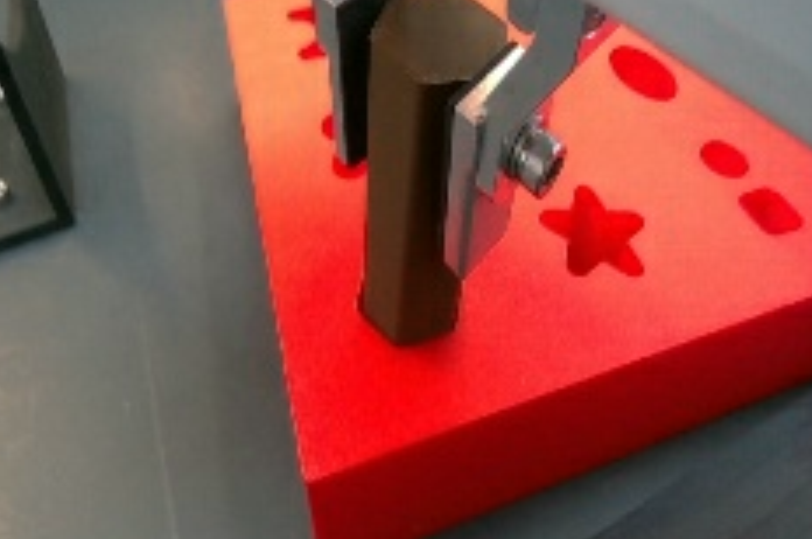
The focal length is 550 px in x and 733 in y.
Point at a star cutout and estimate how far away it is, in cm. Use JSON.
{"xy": [593, 232], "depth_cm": 20.1}
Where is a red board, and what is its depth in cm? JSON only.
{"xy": [687, 264], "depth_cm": 18.5}
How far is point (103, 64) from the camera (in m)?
0.354
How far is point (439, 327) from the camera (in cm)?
16.7
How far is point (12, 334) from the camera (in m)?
0.236
